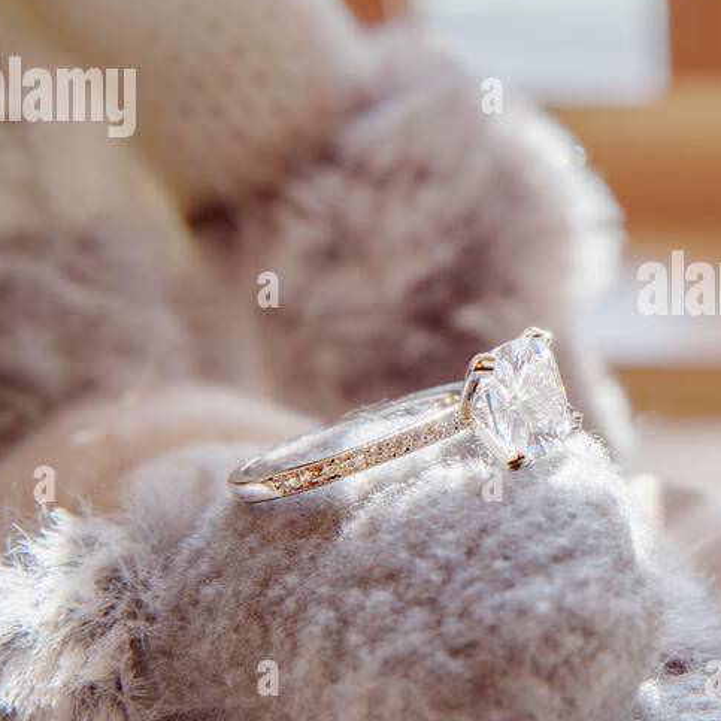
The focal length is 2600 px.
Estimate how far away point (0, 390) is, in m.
0.21
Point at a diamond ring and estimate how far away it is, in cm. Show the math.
Location: (426, 420)
Opposite edges: (227, 481), (562, 384)
Span in the image = √((562 - 227)² + (481 - 384)²) = 349 px
Physical span ≈ 2.3 cm
Distance = focal length · physical span / span in the image = 2600 · 2.3 / 349 = 17.1 cm
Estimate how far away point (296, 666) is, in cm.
16.5
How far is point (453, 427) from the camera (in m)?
0.17
